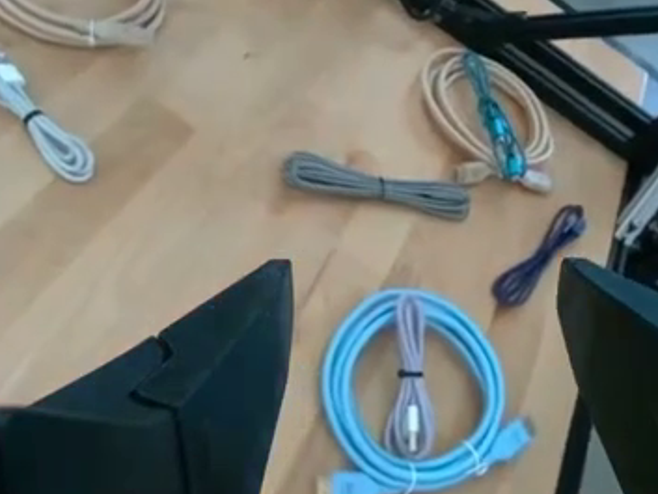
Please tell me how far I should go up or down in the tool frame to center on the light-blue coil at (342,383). down by 21.3 centimetres
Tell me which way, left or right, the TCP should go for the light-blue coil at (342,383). left
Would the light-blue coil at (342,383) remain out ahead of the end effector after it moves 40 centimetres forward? no
